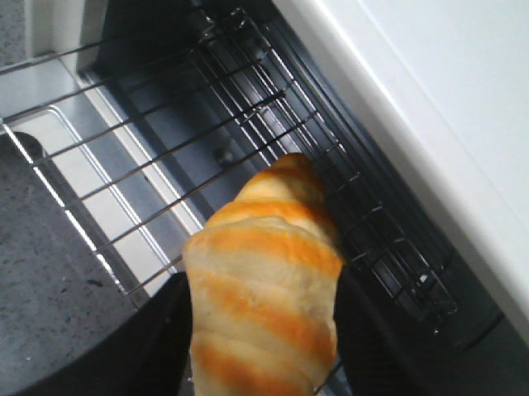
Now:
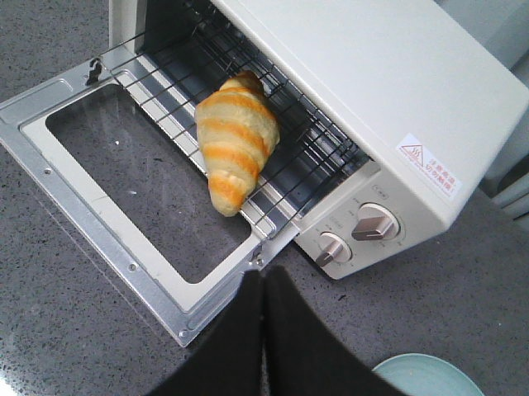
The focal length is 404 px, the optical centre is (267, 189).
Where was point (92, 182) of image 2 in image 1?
out of view
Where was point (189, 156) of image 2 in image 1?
hidden
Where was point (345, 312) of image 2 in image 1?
out of view
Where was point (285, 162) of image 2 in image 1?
hidden
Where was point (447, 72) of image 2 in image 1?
out of view
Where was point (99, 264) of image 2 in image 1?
out of view
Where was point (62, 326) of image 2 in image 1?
out of view
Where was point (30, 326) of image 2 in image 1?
out of view
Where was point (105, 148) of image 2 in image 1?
out of view
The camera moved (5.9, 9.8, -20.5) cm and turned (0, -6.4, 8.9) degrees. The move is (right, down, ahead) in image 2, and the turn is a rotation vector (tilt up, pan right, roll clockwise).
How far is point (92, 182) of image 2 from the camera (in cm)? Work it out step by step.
Match in image 1: out of view, so can't triangulate
Depth ≈ 37.7 cm
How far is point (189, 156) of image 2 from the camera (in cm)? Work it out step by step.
Match in image 1: hidden, so can't triangulate
Depth ≈ 39.8 cm
